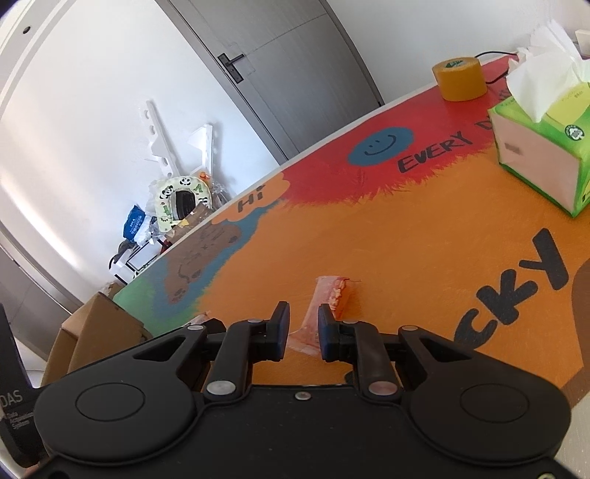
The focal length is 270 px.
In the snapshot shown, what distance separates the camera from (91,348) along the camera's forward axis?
0.208m

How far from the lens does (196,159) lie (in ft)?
5.663

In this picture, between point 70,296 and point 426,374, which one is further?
point 70,296

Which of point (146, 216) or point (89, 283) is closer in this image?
point (146, 216)

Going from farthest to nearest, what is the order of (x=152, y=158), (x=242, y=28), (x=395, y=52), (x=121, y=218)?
1. (x=121, y=218)
2. (x=152, y=158)
3. (x=242, y=28)
4. (x=395, y=52)

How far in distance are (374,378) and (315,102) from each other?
187.3 centimetres

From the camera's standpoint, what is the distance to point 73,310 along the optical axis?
2006 millimetres

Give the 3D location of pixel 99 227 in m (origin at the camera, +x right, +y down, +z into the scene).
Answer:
(-1.714, -0.132, 1.857)

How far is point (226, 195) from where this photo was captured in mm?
1871

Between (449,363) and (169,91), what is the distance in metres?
1.923

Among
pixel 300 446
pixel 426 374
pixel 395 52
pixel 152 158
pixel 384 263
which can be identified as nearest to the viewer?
pixel 300 446

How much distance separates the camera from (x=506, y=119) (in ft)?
0.492

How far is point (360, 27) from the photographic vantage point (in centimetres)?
117.6

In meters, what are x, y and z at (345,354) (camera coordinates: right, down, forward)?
(0.016, 0.041, 0.095)

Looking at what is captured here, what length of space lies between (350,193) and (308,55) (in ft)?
5.375

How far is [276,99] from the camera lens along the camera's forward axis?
1.610 metres

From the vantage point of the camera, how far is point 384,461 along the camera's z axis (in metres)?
0.035

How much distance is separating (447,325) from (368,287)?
2.73 inches

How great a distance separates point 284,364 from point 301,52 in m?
1.811

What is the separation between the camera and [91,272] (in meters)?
2.089

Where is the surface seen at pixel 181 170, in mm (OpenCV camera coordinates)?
(-851, -504, 1748)

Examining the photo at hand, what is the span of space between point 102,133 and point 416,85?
2.011 m

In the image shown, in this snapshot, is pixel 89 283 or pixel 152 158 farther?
pixel 89 283
